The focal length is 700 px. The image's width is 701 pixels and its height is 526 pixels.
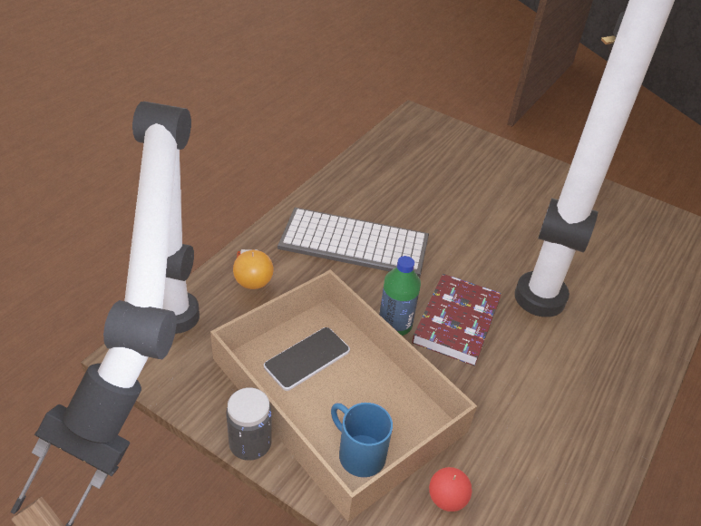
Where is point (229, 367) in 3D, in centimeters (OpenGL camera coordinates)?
(-20.5, -17.8, -118.5)

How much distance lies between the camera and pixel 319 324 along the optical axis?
4.305ft

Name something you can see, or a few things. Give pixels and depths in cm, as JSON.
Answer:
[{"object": "book", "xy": [457, 319], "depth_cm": 131.6}, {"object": "bottle", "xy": [401, 296], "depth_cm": 123.2}, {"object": "phone", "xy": [306, 358], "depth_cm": 124.1}, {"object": "keyboard", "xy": [352, 240], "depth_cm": 146.6}]

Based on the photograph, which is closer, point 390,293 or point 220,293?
point 390,293

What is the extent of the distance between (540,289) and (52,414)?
89.2cm

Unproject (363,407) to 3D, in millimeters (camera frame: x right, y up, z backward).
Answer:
(20, -225, -1085)

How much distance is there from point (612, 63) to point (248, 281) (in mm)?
730

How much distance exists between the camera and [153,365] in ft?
4.006

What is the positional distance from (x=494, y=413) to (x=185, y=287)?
1.914ft

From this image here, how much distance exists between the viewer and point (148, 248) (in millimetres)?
911

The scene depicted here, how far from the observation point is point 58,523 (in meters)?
0.911

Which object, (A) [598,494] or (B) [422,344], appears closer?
(A) [598,494]

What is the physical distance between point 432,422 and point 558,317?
0.372 meters

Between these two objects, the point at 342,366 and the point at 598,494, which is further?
the point at 342,366

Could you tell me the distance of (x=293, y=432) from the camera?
1.067 m

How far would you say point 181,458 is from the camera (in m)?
2.115

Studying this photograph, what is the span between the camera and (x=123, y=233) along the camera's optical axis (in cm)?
281.3

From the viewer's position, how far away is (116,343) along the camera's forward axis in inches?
33.47
